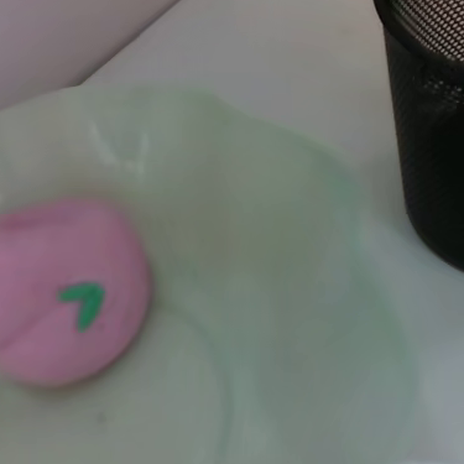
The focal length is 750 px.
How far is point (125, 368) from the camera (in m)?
0.27
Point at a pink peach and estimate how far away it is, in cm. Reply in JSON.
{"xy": [51, 291], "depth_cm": 24.6}
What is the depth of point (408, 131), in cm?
23.0
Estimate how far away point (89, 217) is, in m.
0.26
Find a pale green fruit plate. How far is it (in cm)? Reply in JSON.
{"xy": [275, 267], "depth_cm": 28.3}
